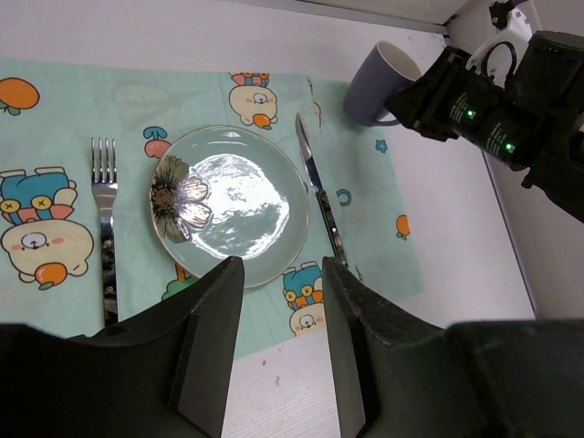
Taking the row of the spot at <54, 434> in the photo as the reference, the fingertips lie above it.
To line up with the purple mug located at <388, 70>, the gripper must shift right.
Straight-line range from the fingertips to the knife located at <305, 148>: 0.385 m.
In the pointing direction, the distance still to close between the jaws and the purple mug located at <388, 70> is 0.372 m.
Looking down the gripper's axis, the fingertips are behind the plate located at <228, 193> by 0.225 m.
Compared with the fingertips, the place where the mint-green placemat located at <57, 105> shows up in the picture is higher.
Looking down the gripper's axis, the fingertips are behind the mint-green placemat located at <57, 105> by 0.252 m.
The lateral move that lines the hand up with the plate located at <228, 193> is 0.075 m left.
